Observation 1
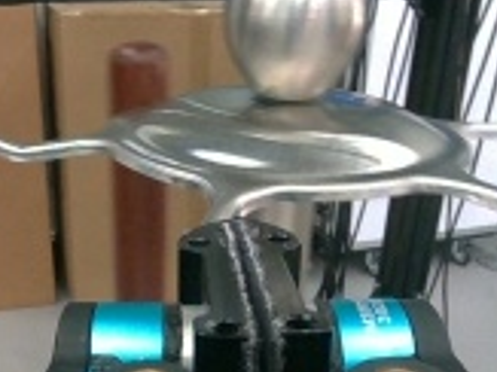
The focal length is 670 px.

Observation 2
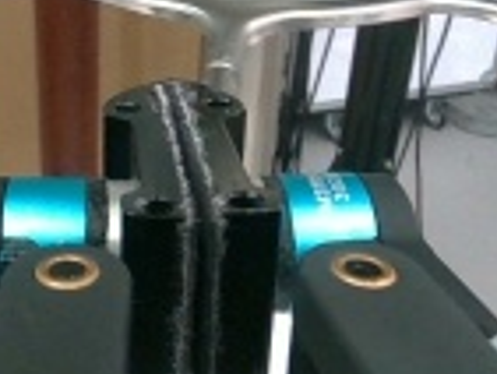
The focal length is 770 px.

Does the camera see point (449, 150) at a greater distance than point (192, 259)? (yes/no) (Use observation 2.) yes
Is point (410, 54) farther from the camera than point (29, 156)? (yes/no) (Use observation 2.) no
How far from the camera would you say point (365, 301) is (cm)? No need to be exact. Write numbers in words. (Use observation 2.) seven centimetres
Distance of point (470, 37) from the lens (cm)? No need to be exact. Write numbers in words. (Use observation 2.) two hundred fifty-three centimetres
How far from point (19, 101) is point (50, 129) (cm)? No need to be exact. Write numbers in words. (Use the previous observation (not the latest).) fourteen centimetres
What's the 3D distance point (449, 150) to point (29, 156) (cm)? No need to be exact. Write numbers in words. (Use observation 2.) one hundred twenty-four centimetres
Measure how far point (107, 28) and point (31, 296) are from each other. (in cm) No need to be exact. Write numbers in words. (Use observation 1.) eighty-four centimetres
